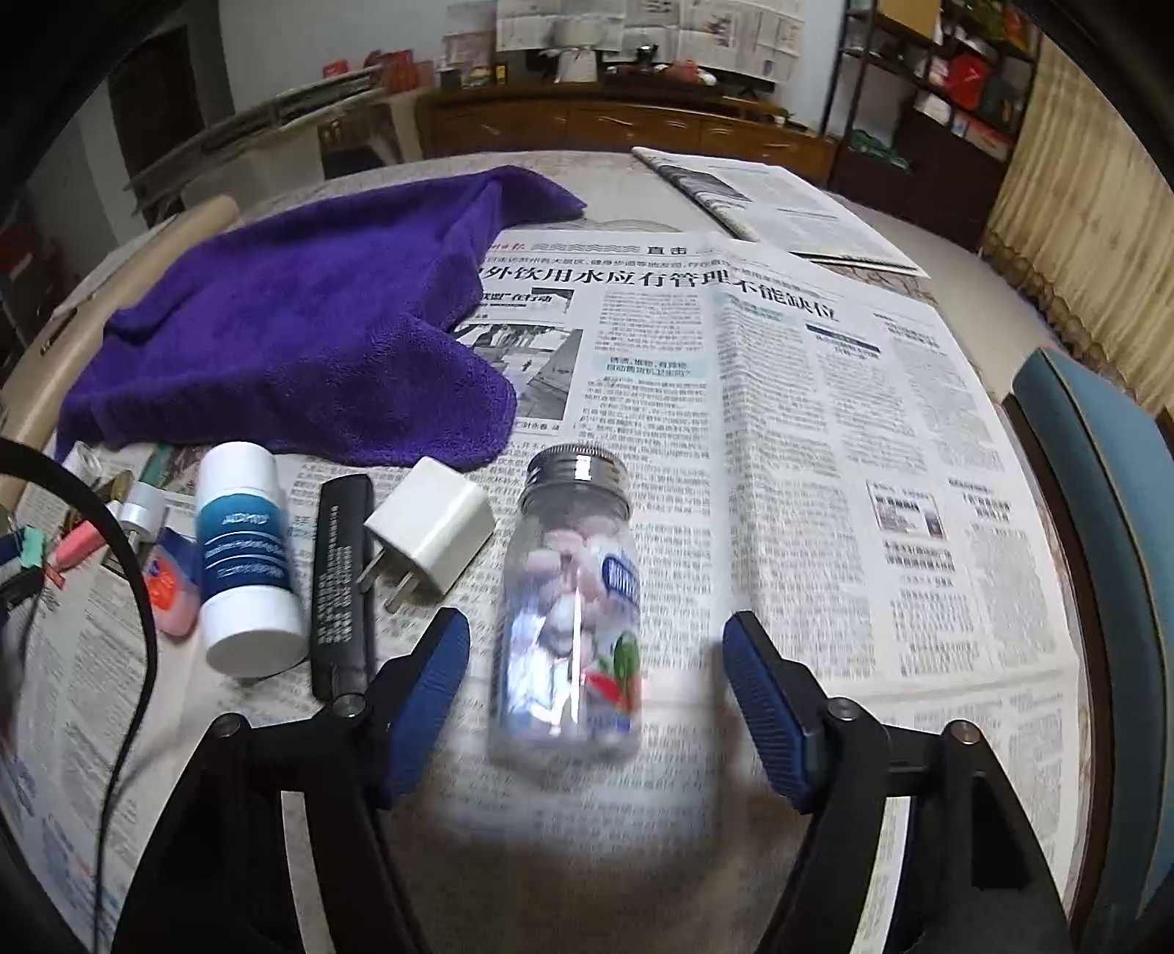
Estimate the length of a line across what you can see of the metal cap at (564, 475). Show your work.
Real size ≈ 2.9 cm
Edge pixels: (527, 472), (628, 482)
Apparent size = √((628 - 527)² + (482 - 472)²) = 101 px
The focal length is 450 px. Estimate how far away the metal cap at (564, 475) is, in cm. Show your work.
Depth = focal length × real size / apparent size = 450 × 2.9 / 101 = 12.9 cm
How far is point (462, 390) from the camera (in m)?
0.157
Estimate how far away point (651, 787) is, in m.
0.105
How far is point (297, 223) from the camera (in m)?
0.254
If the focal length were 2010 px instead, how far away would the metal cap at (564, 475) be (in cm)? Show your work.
Depth = focal length × real size / apparent size = 2010 × 2.9 / 101 = 57.7 cm
